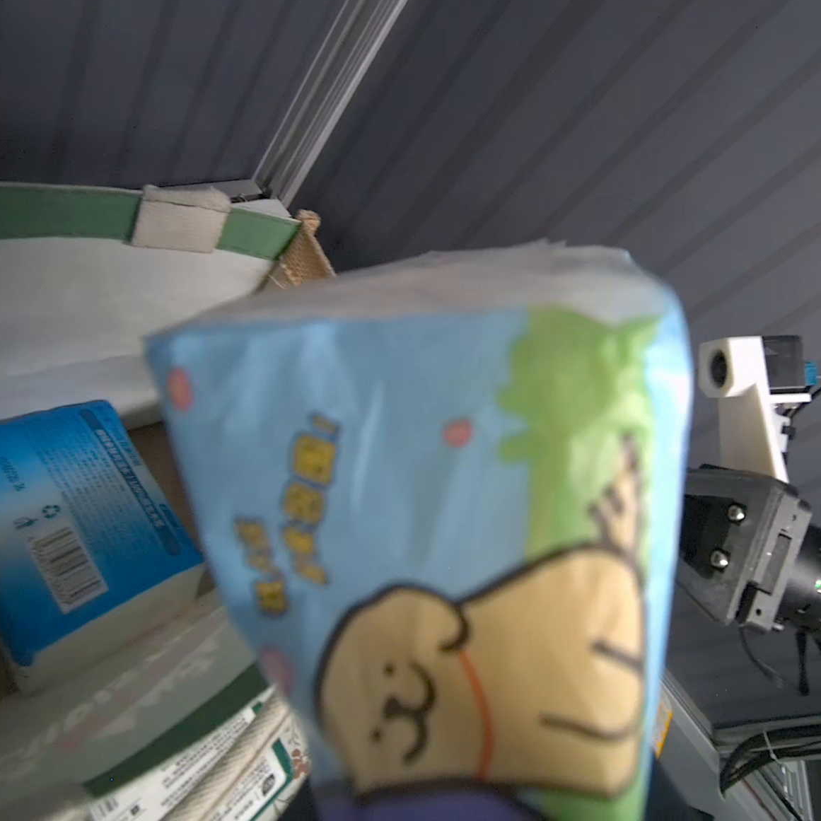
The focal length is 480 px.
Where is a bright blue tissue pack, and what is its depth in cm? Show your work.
Pixel: (79, 560)
Edge pixels: (7, 420), (122, 645)
Size in the image = sqrt((122 - 7)**2 + (645 - 420)**2) = 253 px
Physical size ~ 13.9 cm
Distance from the camera = focal length * physical size / size in the image = 480 * 13.9 / 253 = 26.4 cm
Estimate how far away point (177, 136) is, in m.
0.481
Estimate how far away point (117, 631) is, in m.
0.271
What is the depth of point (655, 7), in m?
0.431
